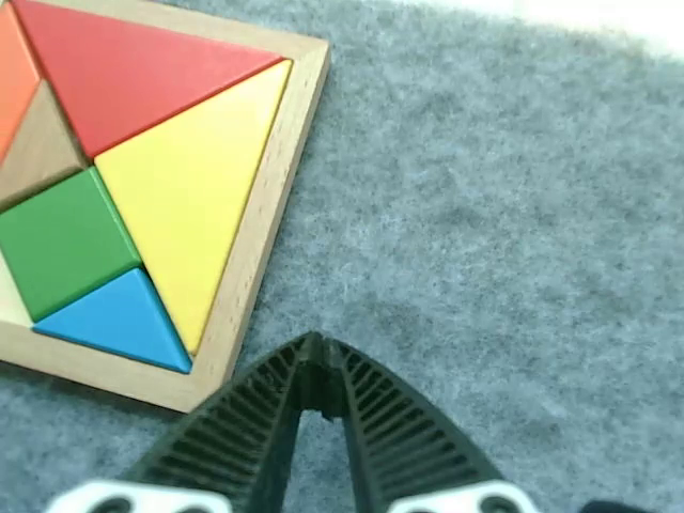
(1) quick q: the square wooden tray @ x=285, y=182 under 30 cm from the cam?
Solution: Yes
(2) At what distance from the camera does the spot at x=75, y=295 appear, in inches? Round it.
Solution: 5 in
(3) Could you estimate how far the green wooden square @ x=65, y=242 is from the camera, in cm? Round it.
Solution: 14 cm
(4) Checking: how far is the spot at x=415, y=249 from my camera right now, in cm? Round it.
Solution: 14 cm
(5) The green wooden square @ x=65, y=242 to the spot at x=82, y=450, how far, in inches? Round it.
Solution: 2 in
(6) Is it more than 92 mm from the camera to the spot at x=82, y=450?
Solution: Yes
